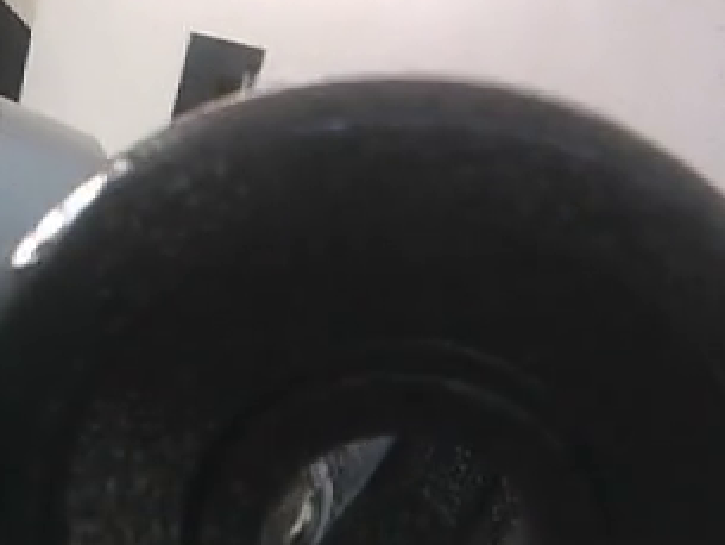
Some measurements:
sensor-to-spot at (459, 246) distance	10.0 cm.
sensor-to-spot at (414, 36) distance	57.0 cm.
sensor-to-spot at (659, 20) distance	44.2 cm.
